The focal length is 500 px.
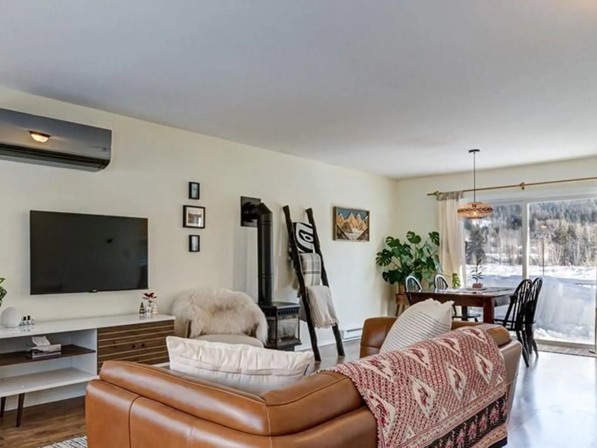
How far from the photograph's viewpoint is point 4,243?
3.29 meters

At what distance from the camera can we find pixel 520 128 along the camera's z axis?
5436mm

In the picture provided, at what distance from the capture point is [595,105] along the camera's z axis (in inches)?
189

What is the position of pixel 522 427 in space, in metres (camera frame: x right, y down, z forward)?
(1.41, 1.37, 3.64)

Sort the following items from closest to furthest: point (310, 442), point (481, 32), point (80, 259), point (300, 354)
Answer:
point (310, 442), point (300, 354), point (481, 32), point (80, 259)

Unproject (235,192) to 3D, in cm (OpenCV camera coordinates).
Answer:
(-74, -33, 543)

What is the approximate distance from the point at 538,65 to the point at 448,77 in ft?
1.67

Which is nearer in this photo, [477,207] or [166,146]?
[166,146]

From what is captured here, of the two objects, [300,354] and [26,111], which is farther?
[26,111]

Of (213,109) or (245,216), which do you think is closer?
(213,109)

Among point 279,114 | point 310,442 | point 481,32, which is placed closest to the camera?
point 310,442

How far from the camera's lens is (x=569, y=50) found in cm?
353

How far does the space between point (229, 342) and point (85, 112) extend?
2.22 m

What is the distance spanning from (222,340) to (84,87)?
2413 millimetres

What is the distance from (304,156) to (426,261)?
267cm

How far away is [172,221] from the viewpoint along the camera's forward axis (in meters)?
4.65

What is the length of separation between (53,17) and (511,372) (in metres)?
3.00

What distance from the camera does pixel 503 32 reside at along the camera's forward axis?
10.4 feet

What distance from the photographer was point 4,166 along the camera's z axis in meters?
3.33

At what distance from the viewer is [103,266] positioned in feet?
12.7

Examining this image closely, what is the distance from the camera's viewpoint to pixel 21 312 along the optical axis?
335cm

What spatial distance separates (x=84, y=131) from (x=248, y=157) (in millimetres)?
2275

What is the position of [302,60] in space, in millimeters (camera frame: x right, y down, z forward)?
(-30, -1028, 3342)
